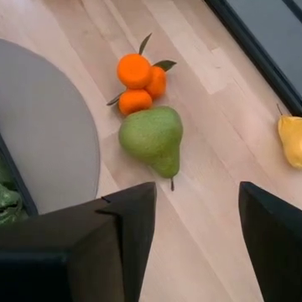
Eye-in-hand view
the green pear at (152, 138) sideways distance from gripper (centimeters; use signs: + is right):
-3
